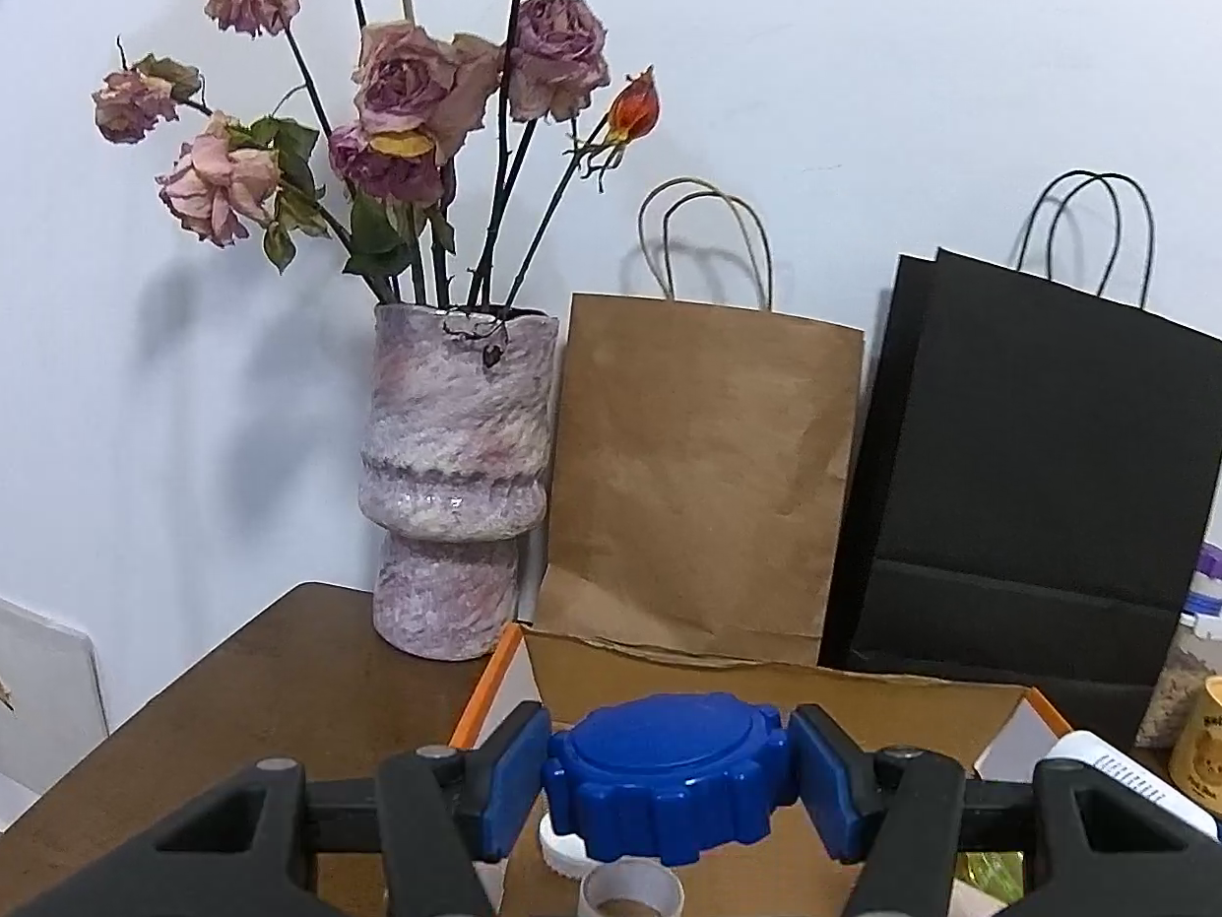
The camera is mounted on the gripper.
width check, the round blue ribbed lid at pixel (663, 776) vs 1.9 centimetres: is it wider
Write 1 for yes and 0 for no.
1

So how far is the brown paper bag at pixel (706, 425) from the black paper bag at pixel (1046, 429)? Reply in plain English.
That's roughly 23.0 centimetres.

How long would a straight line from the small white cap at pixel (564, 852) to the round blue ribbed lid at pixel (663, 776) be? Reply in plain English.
approx 22.8 centimetres

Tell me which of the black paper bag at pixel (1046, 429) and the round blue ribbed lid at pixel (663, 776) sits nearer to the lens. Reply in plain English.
Looks like the round blue ribbed lid.

